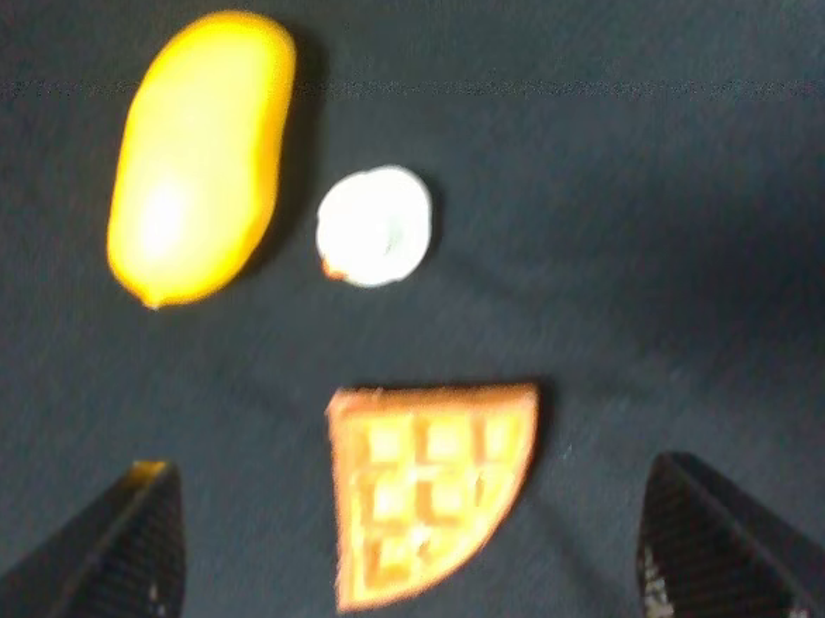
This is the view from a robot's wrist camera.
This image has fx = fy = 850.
In the tool frame, the mango at <202, 156> is offset from the fingertips by 6.9 cm to the left, 0.3 cm up and 21.3 cm forward.
